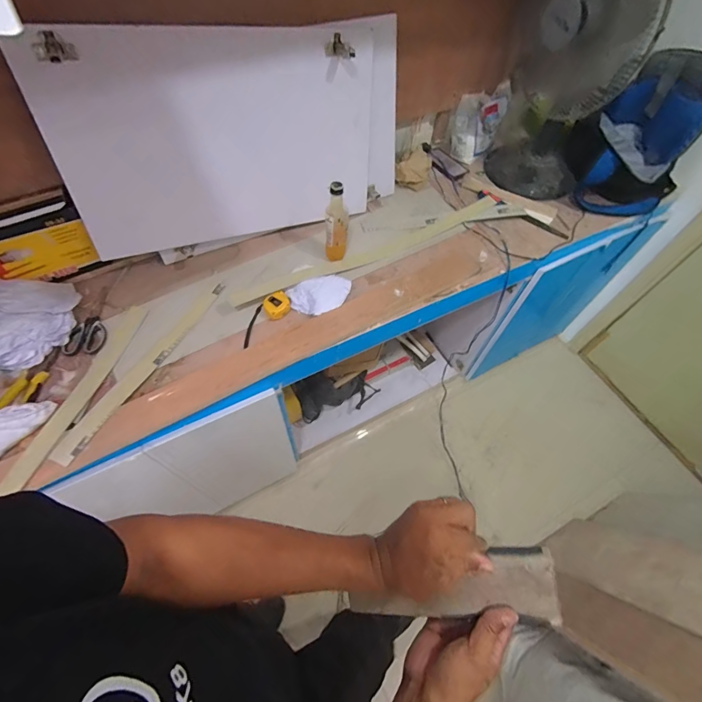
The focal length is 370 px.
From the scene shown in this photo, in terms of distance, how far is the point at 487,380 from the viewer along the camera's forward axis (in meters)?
1.739

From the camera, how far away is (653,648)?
0.850 metres

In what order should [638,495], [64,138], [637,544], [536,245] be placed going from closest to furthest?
1. [64,138]
2. [536,245]
3. [637,544]
4. [638,495]

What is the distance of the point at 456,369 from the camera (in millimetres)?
1690

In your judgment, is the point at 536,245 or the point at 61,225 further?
the point at 536,245

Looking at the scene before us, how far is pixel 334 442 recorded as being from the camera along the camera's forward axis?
1534mm

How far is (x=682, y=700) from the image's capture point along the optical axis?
75.9cm

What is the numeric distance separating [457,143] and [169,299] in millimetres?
1008

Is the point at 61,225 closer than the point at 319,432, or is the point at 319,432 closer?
the point at 61,225

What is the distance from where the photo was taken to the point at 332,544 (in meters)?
0.409

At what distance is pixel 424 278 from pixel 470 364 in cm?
73.5

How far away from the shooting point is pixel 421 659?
40.3 centimetres

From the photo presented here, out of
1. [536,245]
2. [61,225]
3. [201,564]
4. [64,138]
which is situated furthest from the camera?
[536,245]

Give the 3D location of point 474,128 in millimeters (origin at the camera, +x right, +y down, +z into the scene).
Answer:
(390, -705, 1182)

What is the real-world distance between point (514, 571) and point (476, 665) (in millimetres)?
98

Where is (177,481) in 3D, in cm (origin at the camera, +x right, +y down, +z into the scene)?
(-48.3, 36.4, 103.7)

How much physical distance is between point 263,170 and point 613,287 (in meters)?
1.459

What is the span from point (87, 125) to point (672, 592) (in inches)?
66.79

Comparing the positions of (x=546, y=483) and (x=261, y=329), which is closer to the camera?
(x=261, y=329)

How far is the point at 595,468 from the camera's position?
1478mm

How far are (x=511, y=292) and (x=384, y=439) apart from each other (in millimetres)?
781

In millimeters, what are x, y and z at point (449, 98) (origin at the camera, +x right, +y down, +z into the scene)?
(303, -778, 1149)

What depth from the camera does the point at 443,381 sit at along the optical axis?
5.429ft
